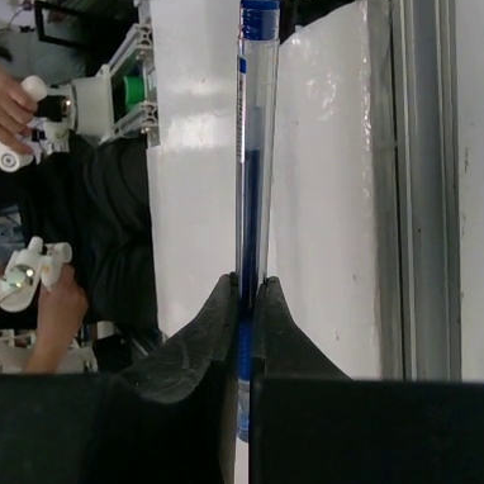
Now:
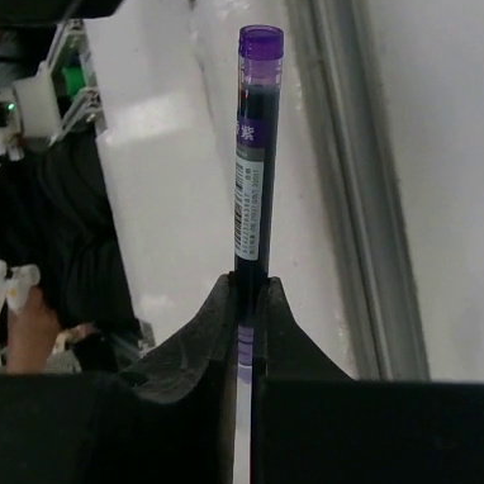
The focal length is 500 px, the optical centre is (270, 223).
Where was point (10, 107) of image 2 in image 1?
[67, 103]
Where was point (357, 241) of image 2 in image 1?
[405, 337]
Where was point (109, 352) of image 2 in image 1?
[127, 355]
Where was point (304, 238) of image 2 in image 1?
[350, 319]
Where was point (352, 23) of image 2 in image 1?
[437, 133]
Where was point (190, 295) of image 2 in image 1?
hidden
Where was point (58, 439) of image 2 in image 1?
on the gripper
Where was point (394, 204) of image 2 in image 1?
[451, 318]
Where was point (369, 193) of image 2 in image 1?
[426, 297]
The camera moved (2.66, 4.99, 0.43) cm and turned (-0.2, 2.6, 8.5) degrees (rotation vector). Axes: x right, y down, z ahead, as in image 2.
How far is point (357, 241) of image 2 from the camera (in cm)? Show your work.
Match in image 1: (405, 337)
Lens distortion: small
Corrected for the turn = (405, 337) rotated by (0.2, -2.6, -8.5) degrees = (396, 315)
Shift in y = 315 - 241 = 74 px
Pixels from centre = 315 - 223 = 92 px
Depth = (focal length · move down - pixels from centre · move ahead) / shift = (500 · 4.99 - 92 · 0.43) / 74 = (2495 - 39.56) / 74 = 2455.44 / 74 = 33.2 cm
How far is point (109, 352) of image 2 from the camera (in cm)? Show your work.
Match in image 1: (127, 355)
Lens distortion: small
Corrected for the turn = (127, 355) rotated by (0.2, -2.6, -8.5) degrees = (124, 376)
Shift in y = 376 - 352 = 24 px
Pixels from centre = 376 - 223 = 153 px
Depth = (focal length · move down - pixels from centre · move ahead) / shift = (500 · 4.99 - 153 · 0.43) / 24 = (2495 - 65.79) / 24 = 2429.21 / 24 = 101.2 cm
